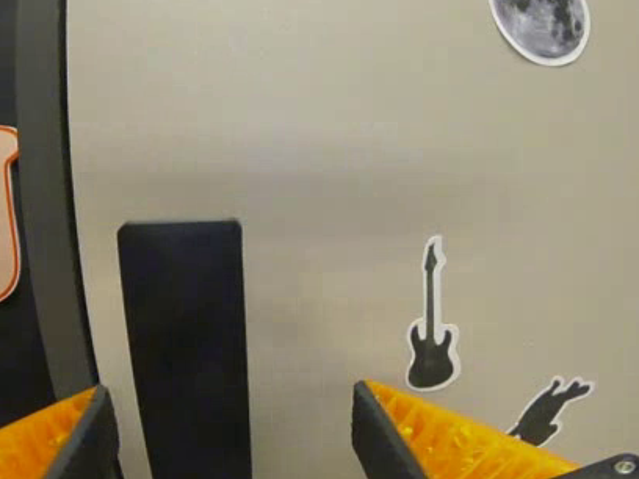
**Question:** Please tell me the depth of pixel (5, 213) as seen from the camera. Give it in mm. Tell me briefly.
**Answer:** Relative to the camera, pixel (5, 213) sits at a depth of 614mm.

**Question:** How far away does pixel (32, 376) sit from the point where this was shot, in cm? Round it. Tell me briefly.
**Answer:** Looking through the camera, pixel (32, 376) is about 69cm away.

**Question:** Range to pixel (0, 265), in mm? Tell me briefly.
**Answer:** The camera sees pixel (0, 265) at a depth of 631mm.

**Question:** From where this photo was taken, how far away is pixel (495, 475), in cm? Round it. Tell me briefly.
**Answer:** The distance between the lens and pixel (495, 475) is 10cm.

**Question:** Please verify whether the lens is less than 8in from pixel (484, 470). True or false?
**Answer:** true

